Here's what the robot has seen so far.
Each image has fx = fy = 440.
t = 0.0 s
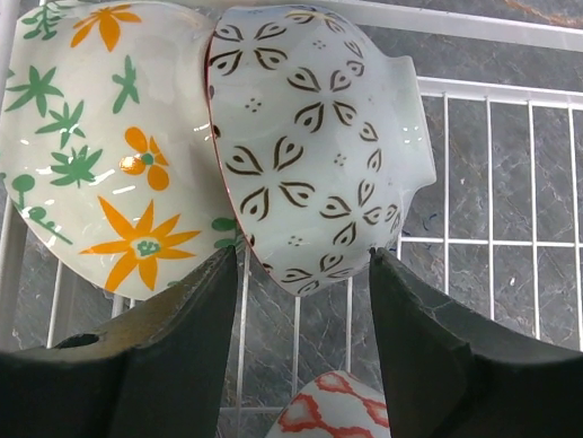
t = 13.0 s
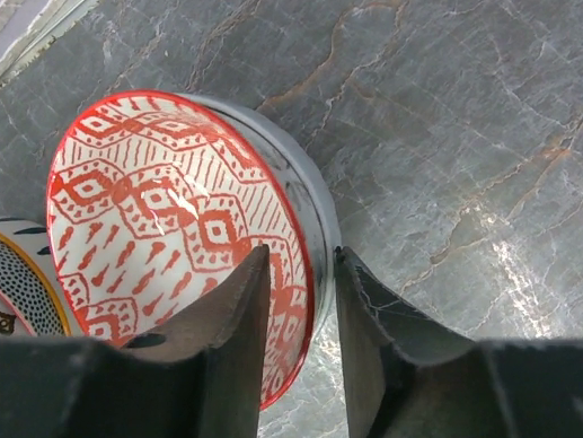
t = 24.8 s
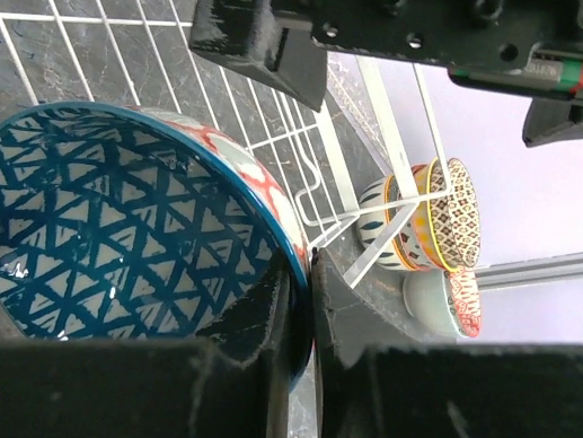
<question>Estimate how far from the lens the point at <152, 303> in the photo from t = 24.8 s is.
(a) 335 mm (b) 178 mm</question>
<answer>(b)</answer>
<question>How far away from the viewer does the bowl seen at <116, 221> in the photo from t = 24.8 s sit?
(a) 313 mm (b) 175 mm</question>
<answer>(b)</answer>
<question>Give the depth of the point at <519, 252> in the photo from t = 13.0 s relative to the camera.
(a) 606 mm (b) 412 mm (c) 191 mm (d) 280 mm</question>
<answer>(c)</answer>
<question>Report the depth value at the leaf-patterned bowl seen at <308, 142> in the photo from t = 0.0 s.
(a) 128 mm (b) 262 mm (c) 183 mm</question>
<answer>(a)</answer>
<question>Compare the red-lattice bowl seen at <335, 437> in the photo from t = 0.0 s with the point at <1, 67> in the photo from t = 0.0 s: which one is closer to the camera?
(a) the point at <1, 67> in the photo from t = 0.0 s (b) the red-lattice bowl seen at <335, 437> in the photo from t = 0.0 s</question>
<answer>(a)</answer>
